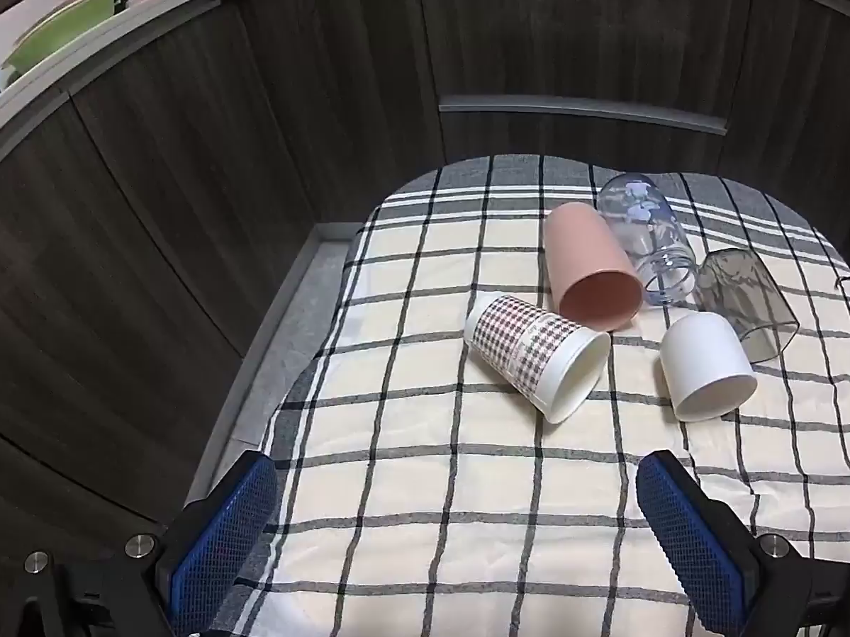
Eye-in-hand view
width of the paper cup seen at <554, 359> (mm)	59
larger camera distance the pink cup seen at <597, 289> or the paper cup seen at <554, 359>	pink cup
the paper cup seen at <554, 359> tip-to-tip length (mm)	110
